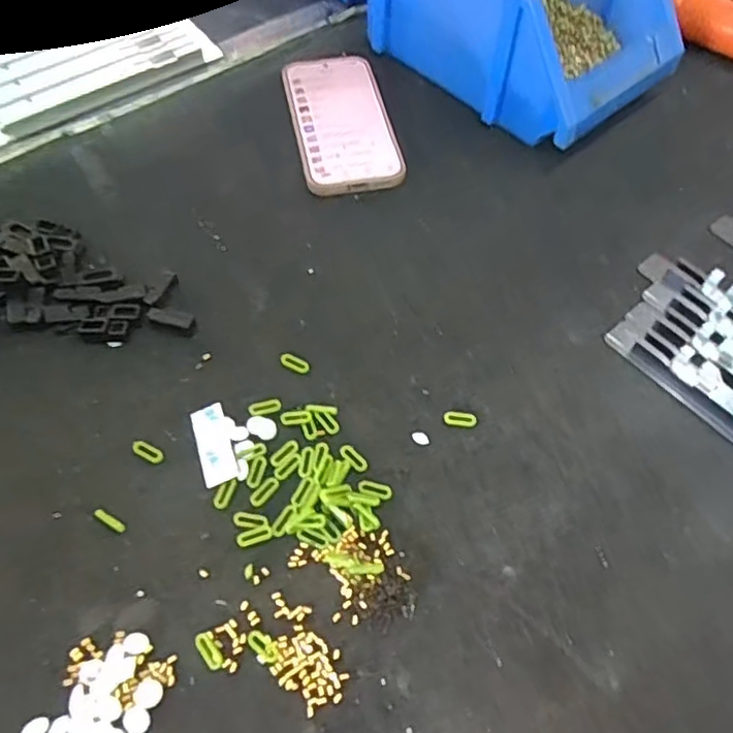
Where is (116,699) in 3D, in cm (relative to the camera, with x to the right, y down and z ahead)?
(-12.1, 16.1, 30.6)

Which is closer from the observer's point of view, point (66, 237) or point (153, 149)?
point (66, 237)

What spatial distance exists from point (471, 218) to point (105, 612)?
353 millimetres

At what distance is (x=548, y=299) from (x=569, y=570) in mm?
183

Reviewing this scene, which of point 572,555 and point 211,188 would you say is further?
point 211,188

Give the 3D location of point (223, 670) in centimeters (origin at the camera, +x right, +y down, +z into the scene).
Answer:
(-7.1, 15.1, 31.4)

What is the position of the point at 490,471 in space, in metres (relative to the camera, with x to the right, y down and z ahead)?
(0.073, 0.062, 0.373)

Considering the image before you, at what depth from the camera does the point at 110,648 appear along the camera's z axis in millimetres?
318

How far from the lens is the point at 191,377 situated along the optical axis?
40.5 centimetres

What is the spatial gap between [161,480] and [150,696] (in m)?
0.113

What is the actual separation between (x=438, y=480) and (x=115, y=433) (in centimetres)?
19.6

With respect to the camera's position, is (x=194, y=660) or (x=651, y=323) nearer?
(x=194, y=660)

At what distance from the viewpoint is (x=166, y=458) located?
376mm

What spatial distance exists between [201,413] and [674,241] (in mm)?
360

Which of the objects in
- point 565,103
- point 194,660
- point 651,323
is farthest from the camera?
point 565,103

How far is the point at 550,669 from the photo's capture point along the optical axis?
315 millimetres

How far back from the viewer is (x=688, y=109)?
0.544m

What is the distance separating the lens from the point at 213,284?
44.4 cm

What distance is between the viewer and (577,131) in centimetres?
47.7

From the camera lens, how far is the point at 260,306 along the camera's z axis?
0.436 m

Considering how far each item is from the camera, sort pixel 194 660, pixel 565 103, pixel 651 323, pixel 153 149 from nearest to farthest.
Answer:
1. pixel 194 660
2. pixel 651 323
3. pixel 565 103
4. pixel 153 149

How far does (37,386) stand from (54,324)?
0.044m

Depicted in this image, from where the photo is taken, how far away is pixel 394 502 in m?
0.363
